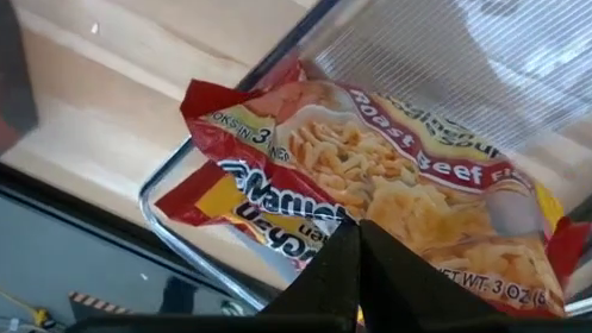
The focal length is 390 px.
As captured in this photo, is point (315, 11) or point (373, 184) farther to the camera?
point (315, 11)

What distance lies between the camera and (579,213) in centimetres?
22.1

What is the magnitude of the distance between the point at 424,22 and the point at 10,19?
0.27 metres

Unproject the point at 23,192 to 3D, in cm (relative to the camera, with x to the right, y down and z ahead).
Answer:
(-24.0, 2.3, 35.2)

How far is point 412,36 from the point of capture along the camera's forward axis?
198mm

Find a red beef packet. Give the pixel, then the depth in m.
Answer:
(375, 193), 0.123 m

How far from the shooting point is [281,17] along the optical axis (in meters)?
0.21

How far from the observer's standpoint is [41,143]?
13.06 inches

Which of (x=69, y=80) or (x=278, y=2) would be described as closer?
(x=278, y=2)

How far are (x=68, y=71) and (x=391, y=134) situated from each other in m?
0.25

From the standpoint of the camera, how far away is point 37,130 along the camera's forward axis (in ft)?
1.06

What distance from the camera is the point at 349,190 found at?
0.12 m

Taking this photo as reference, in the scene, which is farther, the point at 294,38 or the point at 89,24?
the point at 89,24

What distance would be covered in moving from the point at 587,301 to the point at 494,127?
0.14 metres

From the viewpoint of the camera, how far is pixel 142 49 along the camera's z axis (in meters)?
0.25

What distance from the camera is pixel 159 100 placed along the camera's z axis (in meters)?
0.27

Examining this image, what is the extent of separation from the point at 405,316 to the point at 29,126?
1.120ft

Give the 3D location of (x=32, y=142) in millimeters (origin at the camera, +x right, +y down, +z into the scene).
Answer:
(-220, -21, 335)
